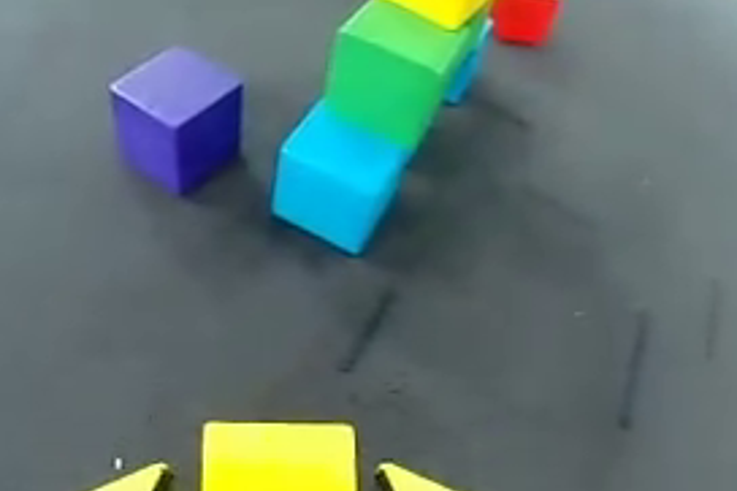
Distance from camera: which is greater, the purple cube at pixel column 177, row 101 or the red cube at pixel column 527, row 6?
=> red cube
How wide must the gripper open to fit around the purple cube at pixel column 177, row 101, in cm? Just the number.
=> 4.2
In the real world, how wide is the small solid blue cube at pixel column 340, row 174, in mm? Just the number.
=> 33
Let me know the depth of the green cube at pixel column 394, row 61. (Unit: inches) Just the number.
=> 5.4
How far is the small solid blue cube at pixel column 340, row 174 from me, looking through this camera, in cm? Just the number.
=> 15.2
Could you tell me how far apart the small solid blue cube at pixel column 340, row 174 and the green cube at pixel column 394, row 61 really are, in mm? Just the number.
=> 34
